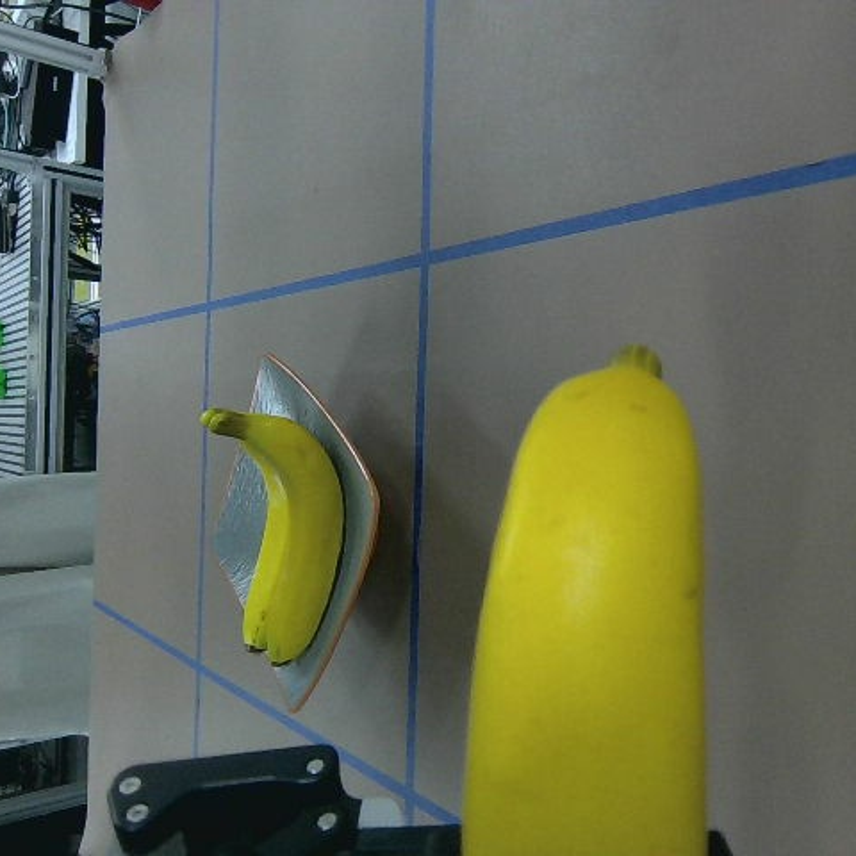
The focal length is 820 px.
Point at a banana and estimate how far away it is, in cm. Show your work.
Pixel: (585, 765)
Edges: (484, 600), (701, 600)
Apparent size = 701 - 484 = 217 px
Actual size ~ 3.4 cm
Distance from the camera = focal length * actual size / apparent size = 820 * 3.4 / 217 = 12.8 cm
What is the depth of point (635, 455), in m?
0.138
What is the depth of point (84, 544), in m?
1.653
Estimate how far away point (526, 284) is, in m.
0.526
